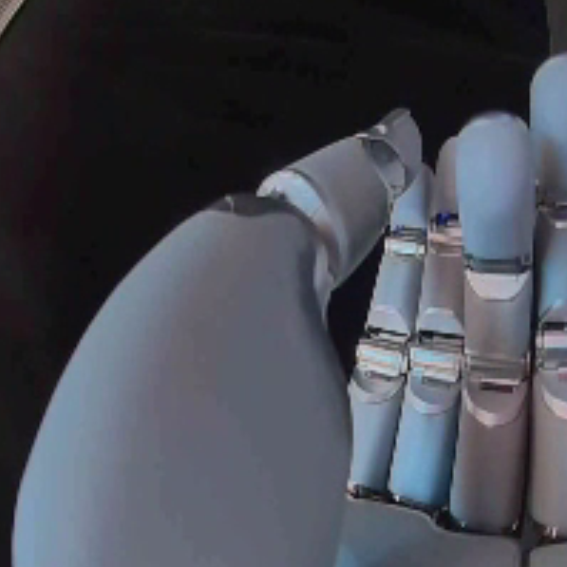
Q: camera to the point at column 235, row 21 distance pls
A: 35.6 inches
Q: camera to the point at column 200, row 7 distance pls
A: 36.5 inches
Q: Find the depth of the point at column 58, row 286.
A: 32.3 inches
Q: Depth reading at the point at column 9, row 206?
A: 34.6 inches
